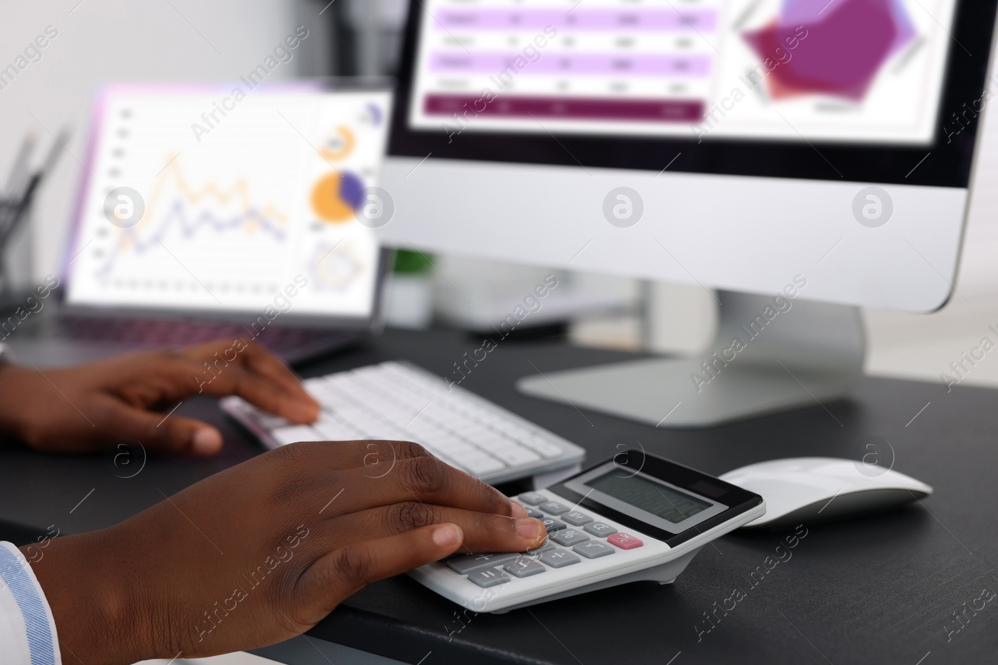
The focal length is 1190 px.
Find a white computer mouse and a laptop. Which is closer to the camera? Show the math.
White computer mouse: pixel (823, 490), depth: about 59.2 cm
Laptop: pixel (222, 222), depth: about 105.6 cm
Comparison: 59.2 < 105.6
Answer: white computer mouse
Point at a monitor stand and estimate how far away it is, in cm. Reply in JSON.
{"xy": [726, 369], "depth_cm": 85.1}
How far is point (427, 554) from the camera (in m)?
0.519
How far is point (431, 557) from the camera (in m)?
0.520
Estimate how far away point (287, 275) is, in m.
1.027
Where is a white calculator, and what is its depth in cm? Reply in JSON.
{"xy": [601, 533], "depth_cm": 55.0}
